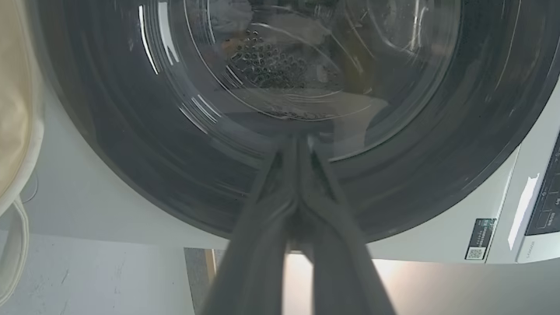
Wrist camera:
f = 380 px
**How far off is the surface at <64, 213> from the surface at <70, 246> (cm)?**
36.3 cm

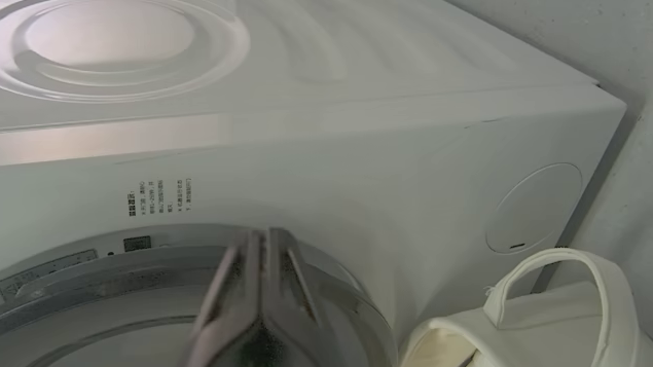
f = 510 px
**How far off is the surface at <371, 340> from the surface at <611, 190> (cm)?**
26.5 cm

